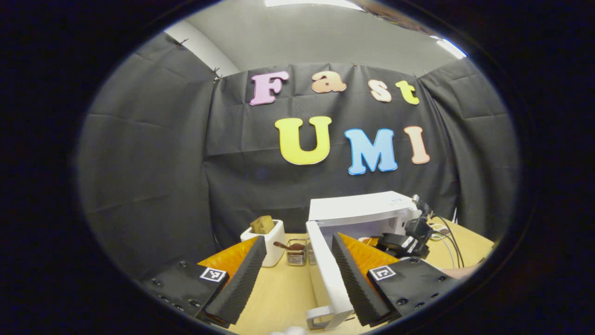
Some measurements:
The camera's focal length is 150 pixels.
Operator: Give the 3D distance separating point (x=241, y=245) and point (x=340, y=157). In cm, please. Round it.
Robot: 83cm or so.
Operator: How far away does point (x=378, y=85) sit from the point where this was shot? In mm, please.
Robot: Approximately 906mm.
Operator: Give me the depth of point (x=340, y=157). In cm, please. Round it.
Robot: That's 87cm.
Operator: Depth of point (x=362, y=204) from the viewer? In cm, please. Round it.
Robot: The camera is 53cm from point (x=362, y=204).
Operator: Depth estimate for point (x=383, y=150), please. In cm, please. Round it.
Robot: Maybe 86cm.
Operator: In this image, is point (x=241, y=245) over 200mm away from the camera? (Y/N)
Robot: N.
